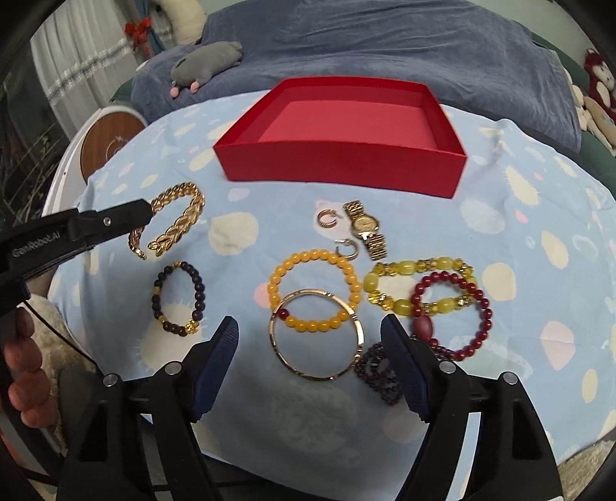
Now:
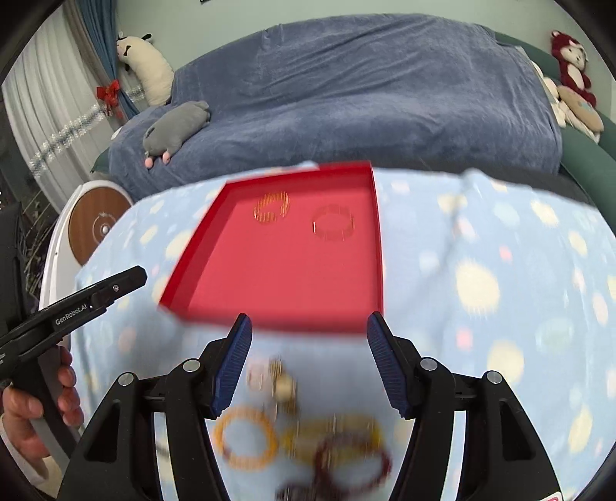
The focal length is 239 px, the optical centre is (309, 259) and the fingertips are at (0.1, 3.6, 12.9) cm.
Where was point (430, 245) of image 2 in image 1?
[478, 151]
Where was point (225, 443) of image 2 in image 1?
[282, 300]
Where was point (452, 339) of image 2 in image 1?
[512, 213]
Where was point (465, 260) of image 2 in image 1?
[509, 164]
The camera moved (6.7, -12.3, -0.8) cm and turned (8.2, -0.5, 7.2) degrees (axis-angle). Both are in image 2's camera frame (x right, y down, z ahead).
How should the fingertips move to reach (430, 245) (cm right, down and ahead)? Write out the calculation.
In image 1: (478, 151)
Lens distortion: too large to triangulate
Depth by eye: about 26.5 cm
Right of the camera: about 14.7 cm
Down from the camera: about -1.7 cm
From the fingertips = (right, down, depth) - fingertips = (14.7, -1.7, 26.5) - (0.1, 3.6, 12.9) = (14.6, -5.3, 13.6) cm
Between the fingers? no
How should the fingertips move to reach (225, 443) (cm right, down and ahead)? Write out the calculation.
In image 1: (282, 300)
Lens distortion: too large to triangulate
Depth by eye: about 16.7 cm
Right of the camera: about -8.0 cm
Down from the camera: about 17.5 cm
From the fingertips = (right, down, depth) - fingertips = (-8.0, 17.5, 16.7) - (0.1, 3.6, 12.9) = (-8.1, 13.9, 3.8) cm
Between the fingers? no
